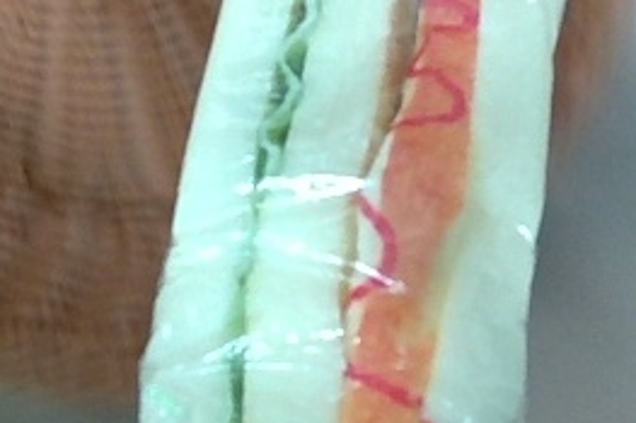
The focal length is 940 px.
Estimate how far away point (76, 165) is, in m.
0.274
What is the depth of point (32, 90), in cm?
27.1
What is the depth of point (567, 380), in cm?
28.6
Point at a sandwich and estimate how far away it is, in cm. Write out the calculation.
Location: (334, 368)
Endpoints: (160, 290), (523, 330)
Span in pixels = √((523 − 160)² + (330 − 290)²) = 365 px
Physical span ≈ 4.6 cm
Depth = focal length × physical span / span in pixels = 940 × 4.6 / 365 = 11.8 cm
